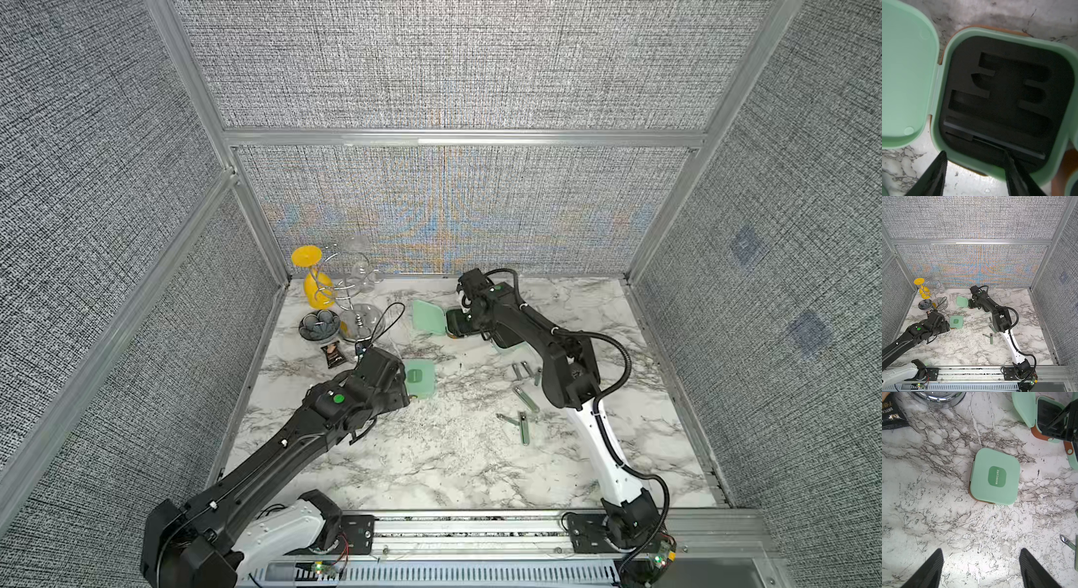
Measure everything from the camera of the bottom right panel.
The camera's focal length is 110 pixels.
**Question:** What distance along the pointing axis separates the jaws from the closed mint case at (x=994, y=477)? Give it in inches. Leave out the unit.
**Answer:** 6.0

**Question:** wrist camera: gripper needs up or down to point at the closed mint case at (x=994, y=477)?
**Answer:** up

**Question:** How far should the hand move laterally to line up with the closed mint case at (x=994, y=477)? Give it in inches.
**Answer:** 1.3 right

